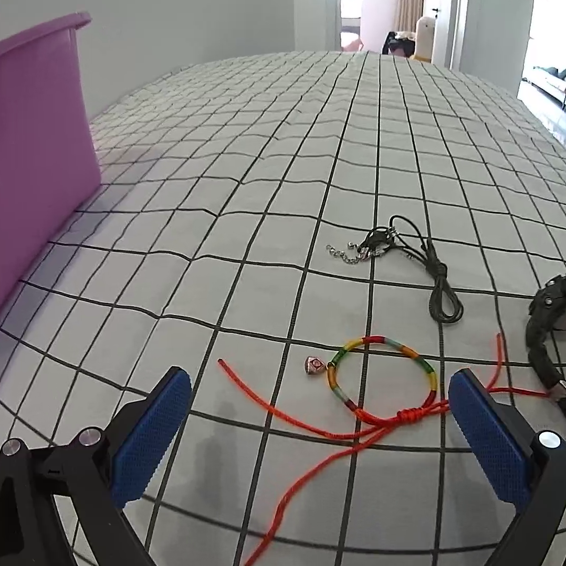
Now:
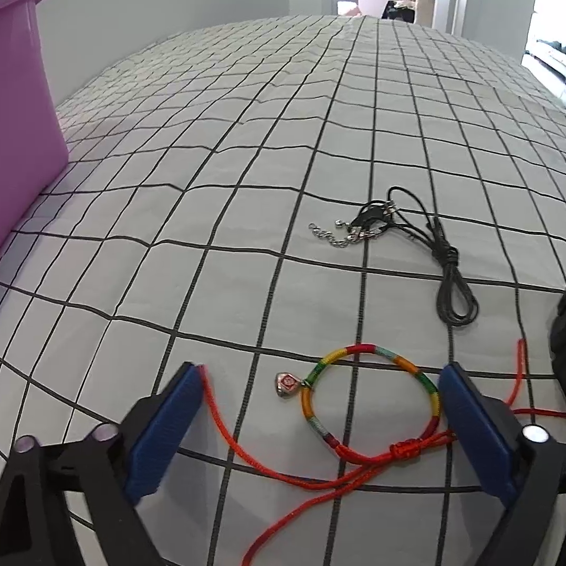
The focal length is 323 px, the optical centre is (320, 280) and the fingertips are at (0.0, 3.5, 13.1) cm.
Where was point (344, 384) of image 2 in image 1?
[359, 365]
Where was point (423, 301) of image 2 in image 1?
[419, 305]
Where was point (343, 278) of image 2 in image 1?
[355, 287]
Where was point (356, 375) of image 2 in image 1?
[366, 358]
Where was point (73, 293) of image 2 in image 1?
[120, 297]
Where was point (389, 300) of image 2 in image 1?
[392, 304]
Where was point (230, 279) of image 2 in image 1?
[263, 287]
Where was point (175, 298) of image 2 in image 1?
[217, 301]
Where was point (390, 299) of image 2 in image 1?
[393, 303]
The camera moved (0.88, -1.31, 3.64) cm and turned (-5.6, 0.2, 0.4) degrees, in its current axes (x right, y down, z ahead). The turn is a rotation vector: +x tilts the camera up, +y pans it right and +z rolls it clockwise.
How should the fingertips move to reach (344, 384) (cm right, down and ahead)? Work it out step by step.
Same point in image 1: (359, 365)
Lens distortion: small
Without the rotation = (359, 365) rotated by (5.6, -0.2, -0.4) degrees = (358, 332)
Disparity in y = 332 - 384 = -52 px
Pixels from centre = 332 - 280 = 52 px
Depth = (focal length * move down - pixels from centre * move ahead) / disparity = (323 * (-1.31) - 52 * 3.64) / (-52) = (-423.13 - 189.28) / (-52) = -612.41 / (-52) = 11.8 cm
Right of the camera ≈ 0.9 cm
Down from the camera ≈ 4.0 cm
Offset = (right, down, depth) - fingertips = (0.9, 4.0, 11.8) - (0.0, 3.5, 13.1) = (0.9, 0.5, -1.3) cm
Would closing now pinch that exact spot? yes
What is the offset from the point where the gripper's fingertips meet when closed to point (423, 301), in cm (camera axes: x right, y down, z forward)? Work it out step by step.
Same point in image 1: (419, 305)
Lens distortion: small
Without the rotation = (419, 305) rotated by (5.6, -0.2, -0.4) degrees = (418, 273)
Disparity in y = 273 - 301 = -28 px
Pixels from centre = 273 - 280 = -7 px
Depth = (focal length * move down - pixels from centre * move ahead) / disparity = (323 * (-1.31) - (-7) * 3.64) / (-28) = (-423.13 - (-25.48)) / (-28) = -397.65 / (-28) = 14.2 cm
Right of the camera ≈ 4.7 cm
Down from the camera ≈ 1.0 cm
Offset = (right, down, depth) - fingertips = (4.7, 1.0, 14.2) - (0.0, 3.5, 13.1) = (4.7, -2.5, 1.1) cm
Would closing now pinch that exact spot? no
